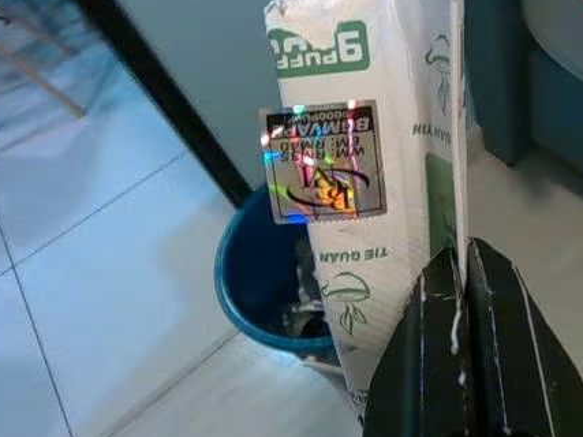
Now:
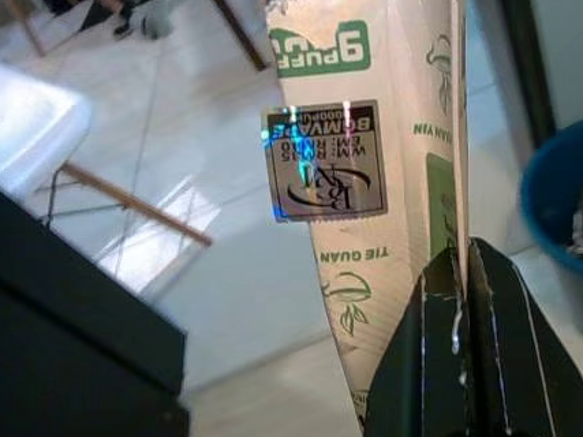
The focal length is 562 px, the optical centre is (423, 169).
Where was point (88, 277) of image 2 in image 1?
out of view
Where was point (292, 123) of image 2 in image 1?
moved
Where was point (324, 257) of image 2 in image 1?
moved
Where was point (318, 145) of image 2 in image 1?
moved
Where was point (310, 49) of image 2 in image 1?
moved
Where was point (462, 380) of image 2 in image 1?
on the gripper
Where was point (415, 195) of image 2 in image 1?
moved
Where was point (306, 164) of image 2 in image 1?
moved
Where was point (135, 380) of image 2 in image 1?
out of view
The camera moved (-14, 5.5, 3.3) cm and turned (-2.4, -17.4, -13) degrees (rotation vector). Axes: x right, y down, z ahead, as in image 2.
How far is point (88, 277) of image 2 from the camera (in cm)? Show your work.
Match in image 1: out of view, so can't triangulate
Depth by eye ≈ 90.0 cm
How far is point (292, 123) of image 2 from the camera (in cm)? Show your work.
Match in image 1: it moved, so can't triangulate
Depth by eye ≈ 12.3 cm
